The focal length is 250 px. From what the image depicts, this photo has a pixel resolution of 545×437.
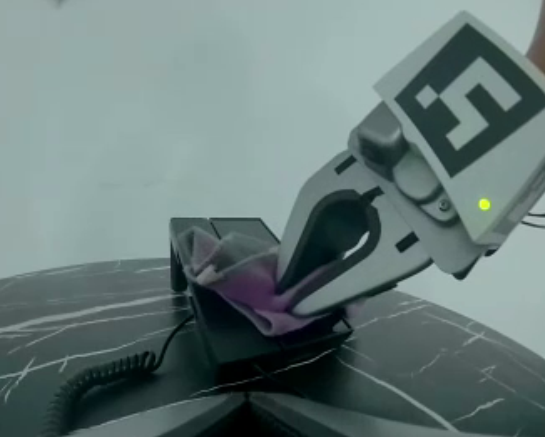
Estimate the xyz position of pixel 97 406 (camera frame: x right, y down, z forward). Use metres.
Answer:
(-0.110, 0.113, 0.108)

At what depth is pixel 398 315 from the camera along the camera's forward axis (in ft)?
0.966

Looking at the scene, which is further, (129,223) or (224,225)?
(129,223)

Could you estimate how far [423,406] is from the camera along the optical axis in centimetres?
13.4

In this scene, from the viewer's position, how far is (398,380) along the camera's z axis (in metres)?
0.163

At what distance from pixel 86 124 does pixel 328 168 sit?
780 millimetres

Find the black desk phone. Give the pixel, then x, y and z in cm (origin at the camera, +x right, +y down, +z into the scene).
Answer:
(256, 340), at (-1.0, 8.4, 16.0)

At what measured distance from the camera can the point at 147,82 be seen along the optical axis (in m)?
0.660

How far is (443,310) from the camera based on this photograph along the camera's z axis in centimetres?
31.8

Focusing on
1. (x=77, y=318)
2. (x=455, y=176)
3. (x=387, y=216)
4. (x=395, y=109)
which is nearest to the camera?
(x=455, y=176)

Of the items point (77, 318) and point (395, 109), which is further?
point (77, 318)

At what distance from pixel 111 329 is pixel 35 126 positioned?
2.629ft

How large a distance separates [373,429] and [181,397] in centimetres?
12.9

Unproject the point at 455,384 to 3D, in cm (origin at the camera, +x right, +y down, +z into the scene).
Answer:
(15.6, 12.6, 15.5)

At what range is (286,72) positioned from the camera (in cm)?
69.8

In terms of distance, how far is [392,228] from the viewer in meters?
0.146

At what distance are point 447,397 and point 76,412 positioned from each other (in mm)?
262

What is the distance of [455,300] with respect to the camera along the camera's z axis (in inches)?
25.72
